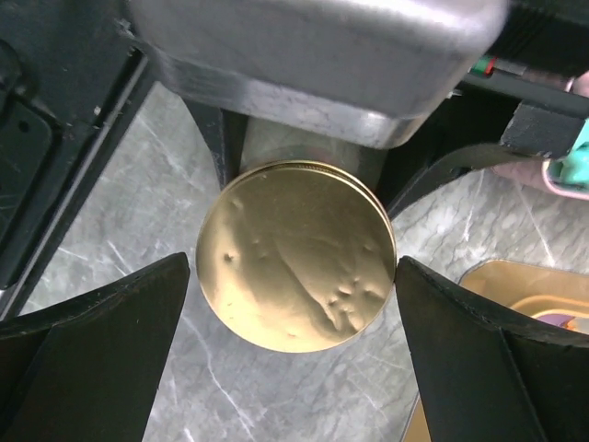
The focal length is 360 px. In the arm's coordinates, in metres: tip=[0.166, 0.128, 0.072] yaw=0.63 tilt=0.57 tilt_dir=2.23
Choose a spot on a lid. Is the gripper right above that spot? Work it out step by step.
Lid: at (294, 254)
Where the gripper would land: (288, 264)
Offset right in the picture ≈ 0.003 m
Offset up in the picture ≈ 0.005 m
Picture right, in the arm's axes = (cos(yaw), sin(yaw)) = (cos(0.63), sin(0.63)) = (0.808, 0.589)
Picture up, in the arm's axes = (-sin(yaw), cos(yaw)) = (-0.589, 0.808)
Move = offset right · picture right + offset up · picture up = 0.003 · (0.808, 0.589) + 0.005 · (-0.589, 0.808) = (-0.001, 0.006) m
New position = tip + move = (0.166, 0.128) + (-0.001, 0.006) = (0.165, 0.134) m
Distance to move = √((-0.001)² + 0.006²) = 0.006 m
Lined up (within 0.02 m)? 0.006 < 0.02, so yes
